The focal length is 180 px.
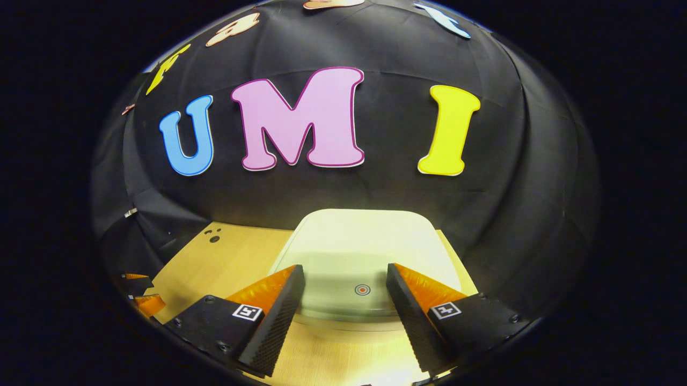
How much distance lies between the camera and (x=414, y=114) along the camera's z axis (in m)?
0.348

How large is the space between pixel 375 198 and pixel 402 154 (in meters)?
0.168

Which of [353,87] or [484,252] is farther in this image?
[484,252]

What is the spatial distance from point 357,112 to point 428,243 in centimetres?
34.2

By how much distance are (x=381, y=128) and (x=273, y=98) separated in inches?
11.08

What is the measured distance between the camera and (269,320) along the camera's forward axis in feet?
0.197

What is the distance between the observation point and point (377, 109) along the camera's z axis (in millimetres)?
350

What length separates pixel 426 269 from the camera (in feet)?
0.502

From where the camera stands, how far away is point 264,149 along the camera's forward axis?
0.417 m

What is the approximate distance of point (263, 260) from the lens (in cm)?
51.0

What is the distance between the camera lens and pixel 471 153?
0.387 metres

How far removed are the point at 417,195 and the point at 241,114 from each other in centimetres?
57.9

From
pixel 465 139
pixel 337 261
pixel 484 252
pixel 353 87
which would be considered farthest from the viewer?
pixel 484 252

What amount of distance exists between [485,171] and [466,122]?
0.677ft

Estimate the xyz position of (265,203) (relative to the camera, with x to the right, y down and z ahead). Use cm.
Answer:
(-27.2, 2.4, 55.5)

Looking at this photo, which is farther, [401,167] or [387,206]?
[387,206]

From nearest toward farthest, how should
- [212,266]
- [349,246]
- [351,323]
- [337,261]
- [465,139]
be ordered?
1. [351,323]
2. [337,261]
3. [349,246]
4. [465,139]
5. [212,266]

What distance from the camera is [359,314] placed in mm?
115

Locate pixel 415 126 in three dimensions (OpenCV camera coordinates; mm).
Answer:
(178, -202, 366)

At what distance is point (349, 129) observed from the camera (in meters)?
0.382

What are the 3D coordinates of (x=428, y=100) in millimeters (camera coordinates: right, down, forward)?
(208, -271, 318)

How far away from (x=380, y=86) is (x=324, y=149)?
229 mm

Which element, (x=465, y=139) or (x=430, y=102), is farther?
(x=465, y=139)
